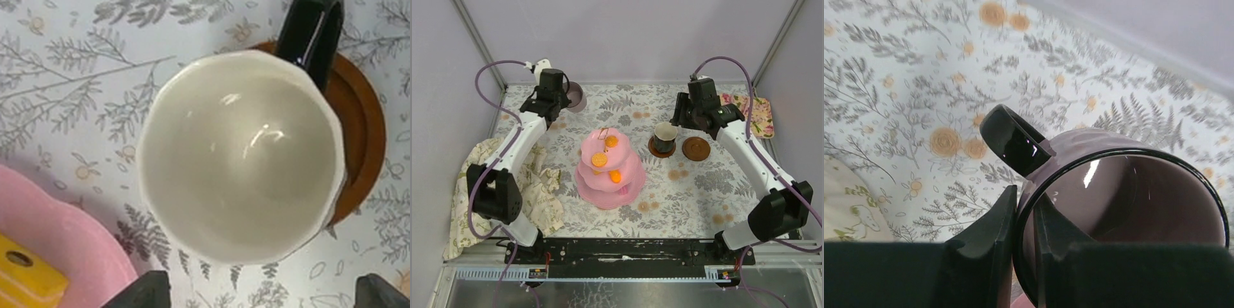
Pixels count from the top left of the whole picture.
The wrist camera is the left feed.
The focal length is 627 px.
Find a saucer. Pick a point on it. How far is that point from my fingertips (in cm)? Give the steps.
Where the fingertips would meet: at (261, 288), depth ≈ 14.9 cm
Saucer: at (364, 123), depth ≈ 33.9 cm
Ahead = object depth - fingertip depth = 33.9 - 14.9 = 19.0 cm
Right of the fingertips ≈ 5.5 cm
Down from the fingertips ≈ -6.6 cm
Total distance = √(ahead² + right² + down²) = √(19.0² + 5.5² + (-6.6)²) = 20.9 cm
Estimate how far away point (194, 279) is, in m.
0.38
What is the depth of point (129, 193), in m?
0.38
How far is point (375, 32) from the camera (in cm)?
34.2
